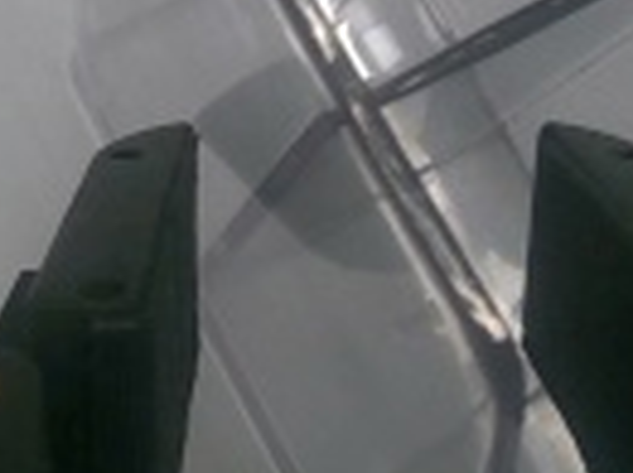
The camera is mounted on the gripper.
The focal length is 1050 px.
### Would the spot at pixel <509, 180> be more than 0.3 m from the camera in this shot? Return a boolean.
false

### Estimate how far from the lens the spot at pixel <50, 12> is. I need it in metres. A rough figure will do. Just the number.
0.16

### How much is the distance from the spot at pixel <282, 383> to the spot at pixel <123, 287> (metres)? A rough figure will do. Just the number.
0.09

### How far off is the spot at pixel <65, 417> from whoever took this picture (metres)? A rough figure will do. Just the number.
0.07

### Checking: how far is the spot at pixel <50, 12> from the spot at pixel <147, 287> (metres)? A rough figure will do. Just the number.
0.10

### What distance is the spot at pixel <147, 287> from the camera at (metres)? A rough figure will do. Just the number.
0.07

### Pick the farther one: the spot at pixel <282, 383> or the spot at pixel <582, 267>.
spot at pixel <282, 383>

